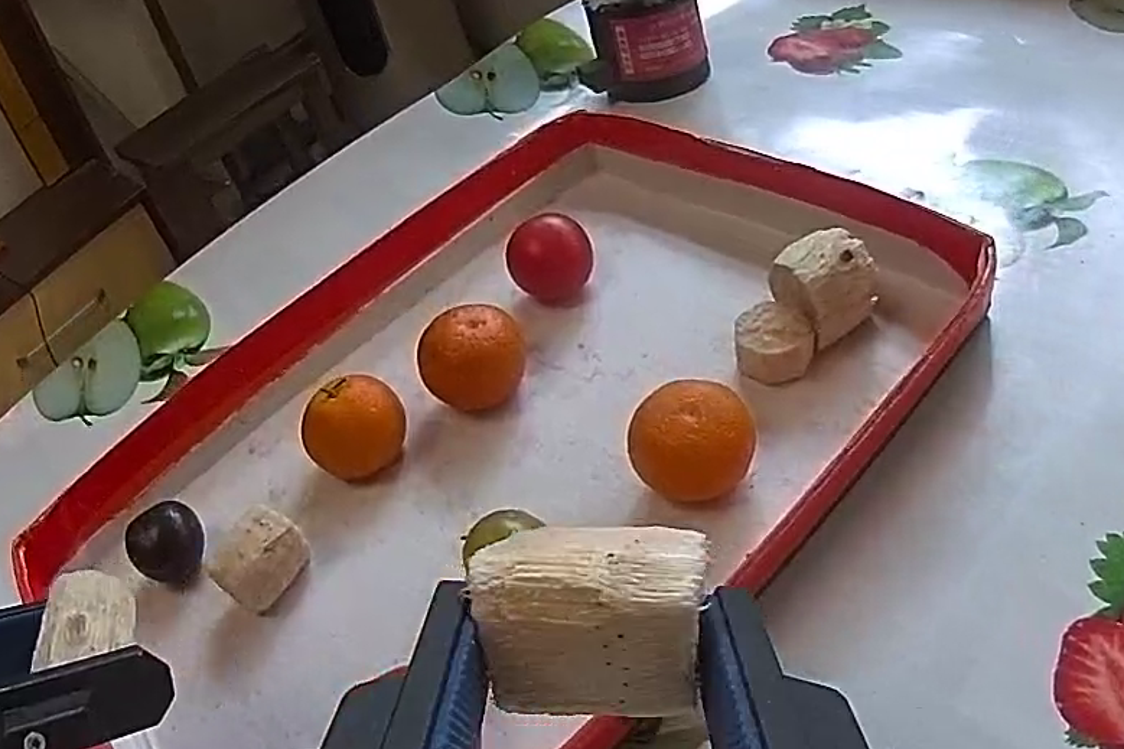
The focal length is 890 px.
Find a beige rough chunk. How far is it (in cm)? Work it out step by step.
Position in the image: (583, 614)
Edge pixels: (476, 622), (697, 622)
Size in the image = 697 − 476 = 221 px
True size ≈ 2.8 cm
Depth = focal length × true size ÷ size in the image = 890 × 2.8 ÷ 221 = 11.3 cm
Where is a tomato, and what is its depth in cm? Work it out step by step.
Position in the image: (551, 256)
Edge pixels: (519, 225), (581, 287)
Size in the image = √((581 − 519)² + (287 − 225)²) = 88 px
True size ≈ 3.2 cm
Depth = focal length × true size ÷ size in the image = 890 × 3.2 ÷ 88 = 32.4 cm
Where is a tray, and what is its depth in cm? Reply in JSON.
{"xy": [688, 224], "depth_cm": 34.6}
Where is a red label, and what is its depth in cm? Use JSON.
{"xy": [655, 48], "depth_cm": 41.8}
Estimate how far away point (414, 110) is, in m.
0.445
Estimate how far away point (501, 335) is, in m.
0.285
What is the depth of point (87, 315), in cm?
159.0
